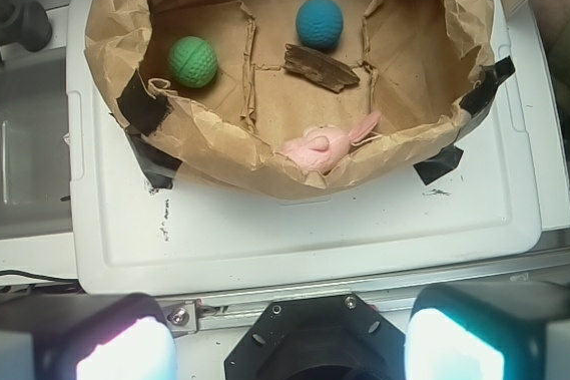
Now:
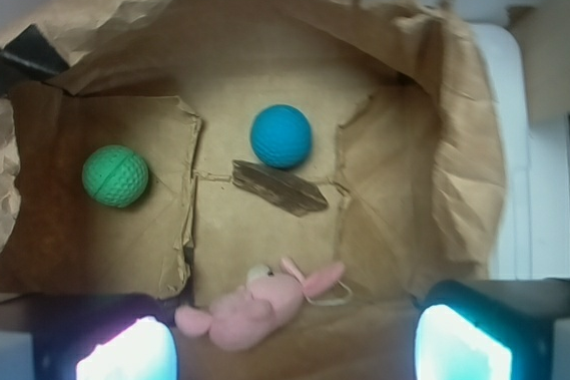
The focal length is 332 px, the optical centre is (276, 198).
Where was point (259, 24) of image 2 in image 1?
out of view
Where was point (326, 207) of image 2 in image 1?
[358, 82]
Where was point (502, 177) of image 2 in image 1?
out of view
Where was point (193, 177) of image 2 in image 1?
[251, 67]
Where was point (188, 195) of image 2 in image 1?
[249, 79]
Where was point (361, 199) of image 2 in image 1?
[384, 76]
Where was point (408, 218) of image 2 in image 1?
[423, 88]
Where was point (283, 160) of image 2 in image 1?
[326, 38]
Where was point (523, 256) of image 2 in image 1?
[516, 113]
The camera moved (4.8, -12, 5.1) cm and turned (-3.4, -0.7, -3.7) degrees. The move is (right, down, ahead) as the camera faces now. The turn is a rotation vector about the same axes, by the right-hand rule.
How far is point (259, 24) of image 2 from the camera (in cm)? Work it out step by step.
Same point in image 1: out of view, so can't triangulate
Estimated depth ~ 20.7 cm
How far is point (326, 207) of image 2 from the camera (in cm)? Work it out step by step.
Same point in image 1: (358, 82)
Lens distortion: small
With the camera's turn undone = (358, 82) rotated by (3.4, 0.7, 3.7) degrees = (372, 65)
Disparity in y = 65 - 207 = -142 px
Pixels from centre = 65 - 198 = -133 px
Depth = (focal length * move down - pixels from centre * move ahead) / disparity = (332 * (-12) - (-133) * 5.1) / (-142) = (-3984 - (-678.3)) / (-142) = -3305.7 / (-142) = 23.3 cm
